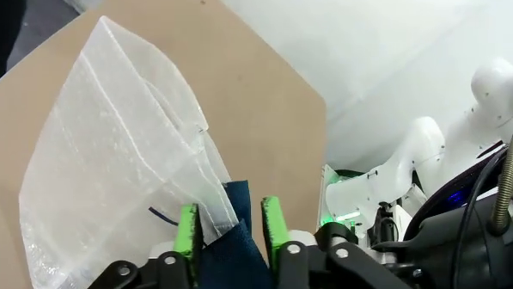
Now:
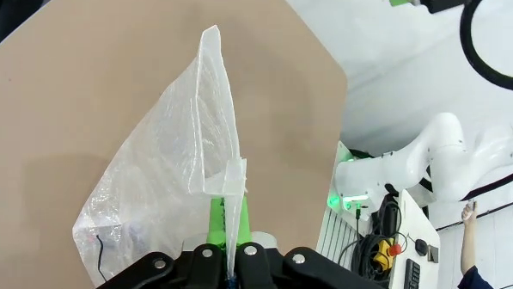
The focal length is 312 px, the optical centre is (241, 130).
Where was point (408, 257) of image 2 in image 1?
hidden
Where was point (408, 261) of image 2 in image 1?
hidden
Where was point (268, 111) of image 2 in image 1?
[251, 135]
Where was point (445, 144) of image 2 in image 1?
[427, 148]
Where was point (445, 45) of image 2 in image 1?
[418, 59]
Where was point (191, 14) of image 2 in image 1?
[172, 51]
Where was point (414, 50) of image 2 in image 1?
[389, 69]
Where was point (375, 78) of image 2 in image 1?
[355, 103]
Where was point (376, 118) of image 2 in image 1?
[362, 142]
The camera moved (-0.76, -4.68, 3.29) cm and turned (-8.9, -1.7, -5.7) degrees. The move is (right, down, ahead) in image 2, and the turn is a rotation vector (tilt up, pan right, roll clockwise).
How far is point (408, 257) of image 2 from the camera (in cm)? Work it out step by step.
Same point in image 1: hidden, so can't triangulate
Depth: about 101.6 cm
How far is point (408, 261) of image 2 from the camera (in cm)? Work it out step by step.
Same point in image 1: hidden, so can't triangulate
Depth: about 101.0 cm
